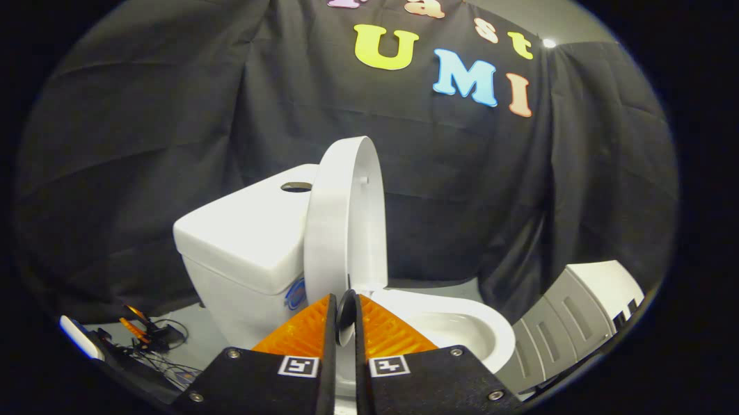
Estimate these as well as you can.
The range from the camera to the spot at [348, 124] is 92.9 cm.
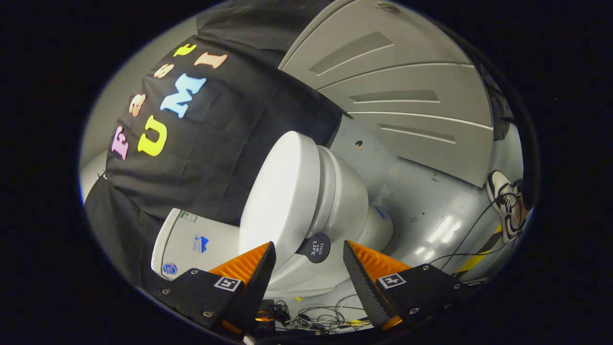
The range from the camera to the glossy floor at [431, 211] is 38.9 cm.
